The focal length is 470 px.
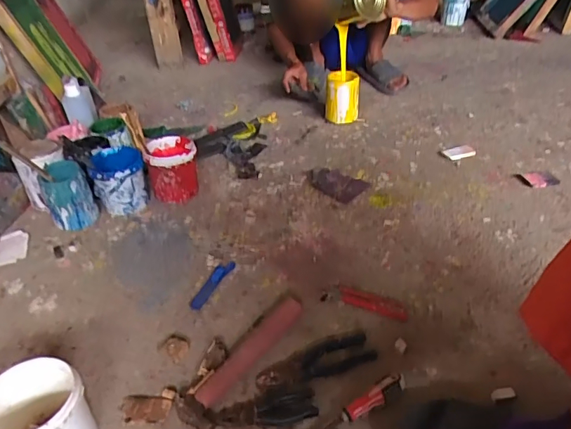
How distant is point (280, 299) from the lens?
0.871m

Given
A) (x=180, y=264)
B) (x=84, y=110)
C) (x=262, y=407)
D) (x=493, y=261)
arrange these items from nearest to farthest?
1. (x=262, y=407)
2. (x=493, y=261)
3. (x=180, y=264)
4. (x=84, y=110)

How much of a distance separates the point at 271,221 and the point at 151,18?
40.19 inches

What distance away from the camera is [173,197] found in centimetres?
110.9

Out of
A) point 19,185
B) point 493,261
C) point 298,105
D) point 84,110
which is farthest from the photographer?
point 298,105

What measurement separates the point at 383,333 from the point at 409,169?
1.717ft

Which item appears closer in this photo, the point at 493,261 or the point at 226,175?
the point at 493,261

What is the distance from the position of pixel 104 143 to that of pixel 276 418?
2.516 feet

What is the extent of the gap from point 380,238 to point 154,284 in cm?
45.5

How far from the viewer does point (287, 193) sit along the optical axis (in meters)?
1.121

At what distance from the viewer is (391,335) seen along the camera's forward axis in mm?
774

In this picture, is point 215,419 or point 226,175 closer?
point 215,419

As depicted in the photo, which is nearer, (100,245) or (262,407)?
(262,407)

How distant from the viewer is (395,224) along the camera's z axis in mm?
983

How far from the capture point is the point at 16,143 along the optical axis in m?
1.226

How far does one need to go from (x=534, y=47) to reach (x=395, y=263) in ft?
3.906

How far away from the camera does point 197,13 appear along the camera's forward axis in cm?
171.7

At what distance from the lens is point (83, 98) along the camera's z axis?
1.226 m

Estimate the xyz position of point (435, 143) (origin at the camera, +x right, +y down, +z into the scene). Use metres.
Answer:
(0.391, -0.184, 1.217)

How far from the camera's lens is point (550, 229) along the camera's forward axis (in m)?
0.933

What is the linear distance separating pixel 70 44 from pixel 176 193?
782 mm

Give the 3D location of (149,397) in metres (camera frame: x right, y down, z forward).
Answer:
(-0.207, 0.280, 0.730)

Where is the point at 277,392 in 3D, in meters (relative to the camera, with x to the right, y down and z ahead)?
(-0.012, 0.265, 0.709)
